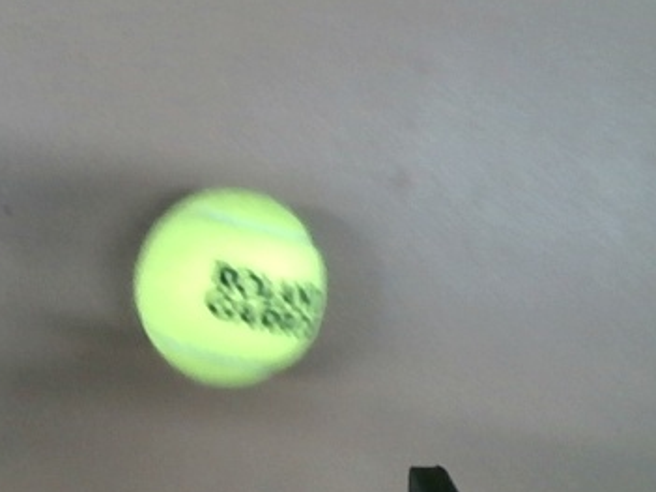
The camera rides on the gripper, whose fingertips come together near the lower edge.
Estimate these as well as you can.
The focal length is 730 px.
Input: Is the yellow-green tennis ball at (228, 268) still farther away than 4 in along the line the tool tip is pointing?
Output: No
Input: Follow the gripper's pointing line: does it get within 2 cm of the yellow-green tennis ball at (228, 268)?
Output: No
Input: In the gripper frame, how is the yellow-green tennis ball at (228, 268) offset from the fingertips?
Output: Right: 0.3 in, up: 1.4 in, forward: 2.8 in
